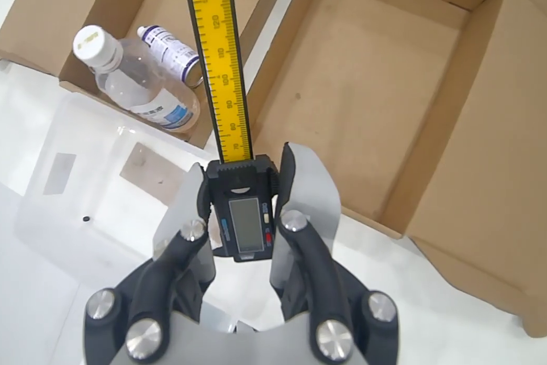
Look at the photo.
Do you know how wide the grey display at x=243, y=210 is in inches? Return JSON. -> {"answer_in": 0.5}
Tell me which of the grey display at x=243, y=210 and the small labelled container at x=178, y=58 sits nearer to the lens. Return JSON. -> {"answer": "grey display"}
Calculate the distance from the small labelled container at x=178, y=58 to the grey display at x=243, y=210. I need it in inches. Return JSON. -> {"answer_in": 10.8}
